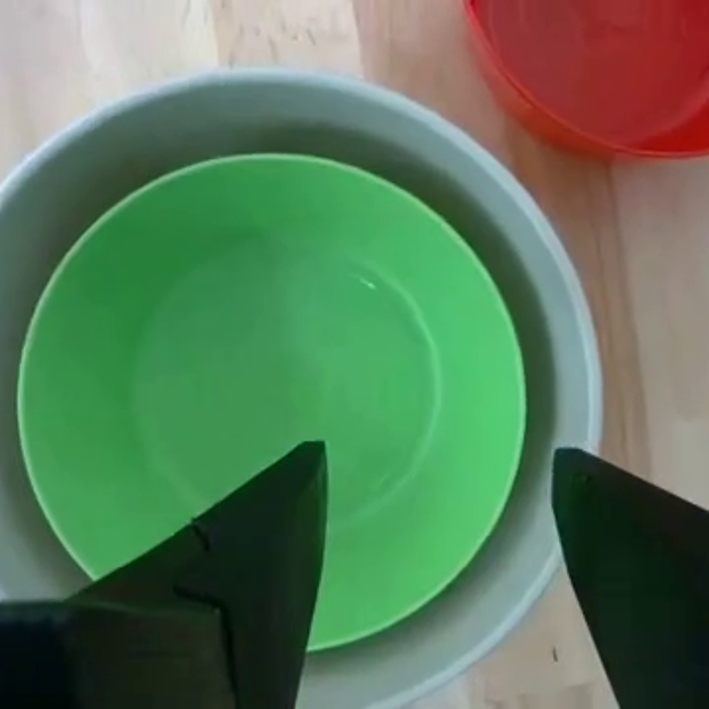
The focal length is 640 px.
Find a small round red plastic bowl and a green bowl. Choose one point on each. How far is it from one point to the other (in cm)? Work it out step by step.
Small round red plastic bowl: pixel (629, 77), depth ~ 21.4 cm
Green bowl: pixel (270, 314), depth ~ 19.6 cm
Difference in the image plane ~ 14.3 cm
Depth difference = 21.4 - 19.6 = 1.8 cm
Distance = sqrt(difference in the image plane**2 + depth difference**2) = sqrt(14.3**2 + 1.8**2) = 14.4 cm
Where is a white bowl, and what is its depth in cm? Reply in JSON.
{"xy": [217, 115], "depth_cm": 14.2}
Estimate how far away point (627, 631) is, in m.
0.081
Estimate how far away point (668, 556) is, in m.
0.071
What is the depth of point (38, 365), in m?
0.144
